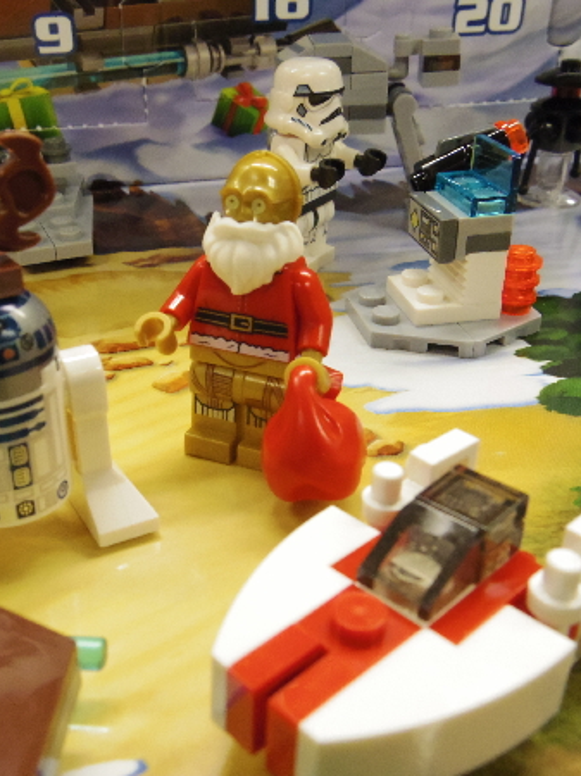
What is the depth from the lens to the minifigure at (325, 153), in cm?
16.7
